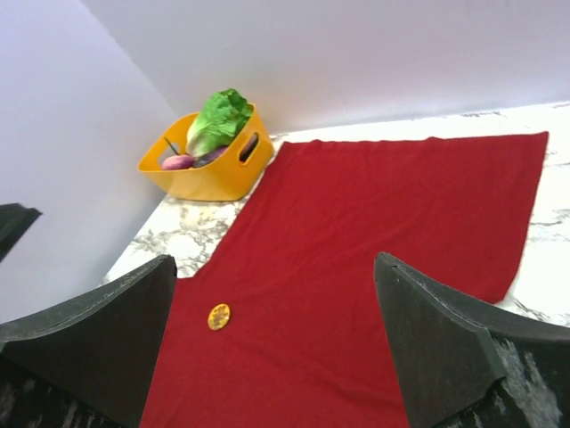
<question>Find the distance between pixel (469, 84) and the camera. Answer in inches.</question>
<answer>Its depth is about 22.6 in.</answer>
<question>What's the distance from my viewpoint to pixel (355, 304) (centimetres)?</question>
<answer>About 46.7 cm from the camera.</answer>
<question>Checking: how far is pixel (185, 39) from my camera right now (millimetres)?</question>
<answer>It's about 766 mm away.</answer>
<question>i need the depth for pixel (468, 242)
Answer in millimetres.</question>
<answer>449 mm.</answer>
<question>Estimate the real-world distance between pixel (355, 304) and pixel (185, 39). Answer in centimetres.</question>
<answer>I'd say 66.8 cm.</answer>
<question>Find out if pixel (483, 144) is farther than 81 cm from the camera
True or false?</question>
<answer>false</answer>
